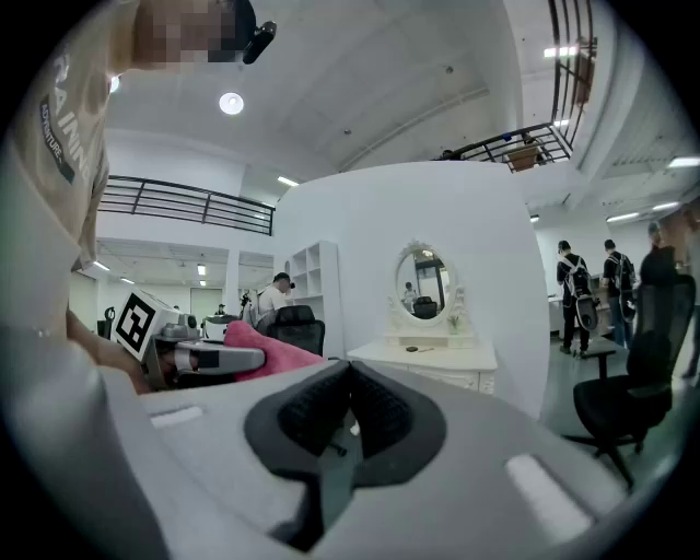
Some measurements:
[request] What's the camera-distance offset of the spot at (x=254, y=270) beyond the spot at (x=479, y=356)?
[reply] 3.24 m
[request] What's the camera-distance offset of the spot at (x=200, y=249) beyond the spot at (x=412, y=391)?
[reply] 2.63 m
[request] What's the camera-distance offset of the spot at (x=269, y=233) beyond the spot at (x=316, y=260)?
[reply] 1.79 m
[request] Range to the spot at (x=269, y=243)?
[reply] 3.70 m
